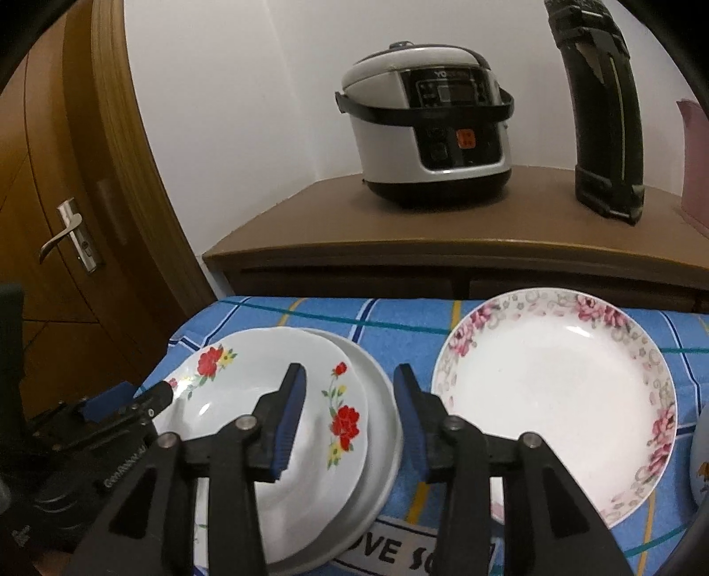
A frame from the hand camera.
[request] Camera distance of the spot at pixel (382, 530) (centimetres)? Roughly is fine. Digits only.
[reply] 10
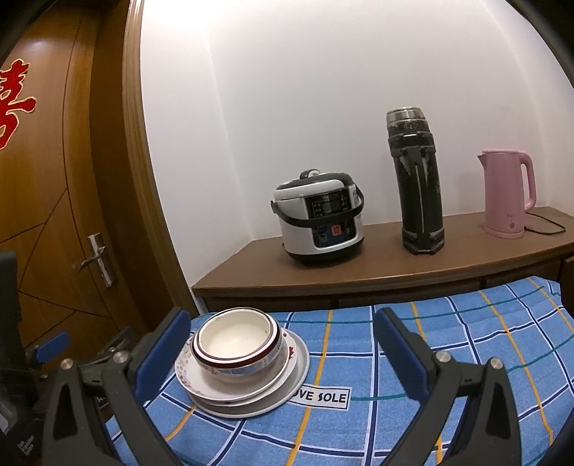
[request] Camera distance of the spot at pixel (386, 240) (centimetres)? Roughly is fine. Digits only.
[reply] 58
